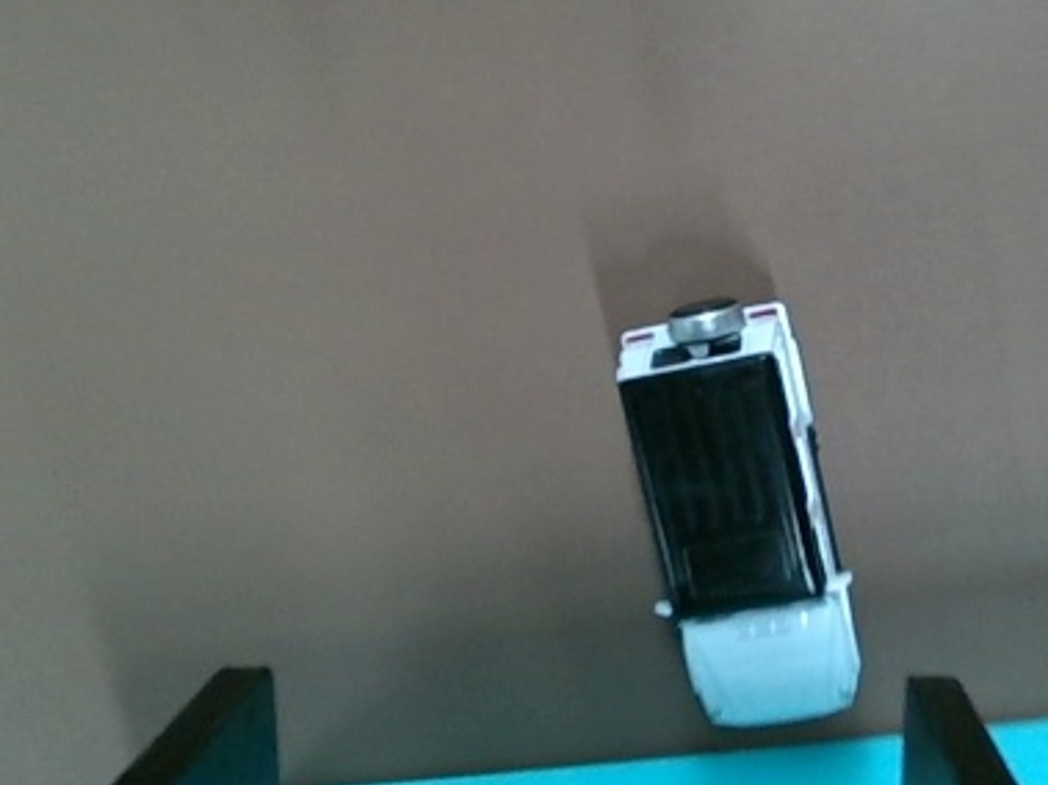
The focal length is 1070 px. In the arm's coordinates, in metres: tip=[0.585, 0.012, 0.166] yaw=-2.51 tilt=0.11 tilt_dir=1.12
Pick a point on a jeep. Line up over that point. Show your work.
Jeep: pixel (739, 515)
Spot straight below the gripper: (672, 451)
Error right in the image ≈ 0.018 m
Error up in the image ≈ -0.018 m
Image right, in the arm's axes = (cos(yaw), sin(yaw)) = (cos(-2.51), sin(-2.51)) = (-0.807, -0.590)
Image up, in the arm's axes = (-sin(yaw), cos(yaw)) = (0.590, -0.807)
Move = error right · image right + error up · image up = 0.018 · (-0.807, -0.590) + (-0.018) · (0.590, -0.807) = (-0.025, 0.004) m
Target = tip + move = (0.585, 0.012) + (-0.025, 0.004) = (0.560, 0.016) m
Distance to move = √((-0.025)² + 0.004²) = 0.025 m
Lined up before moving (within 0.02 m)? 0.025 ≥ 0.02, so no
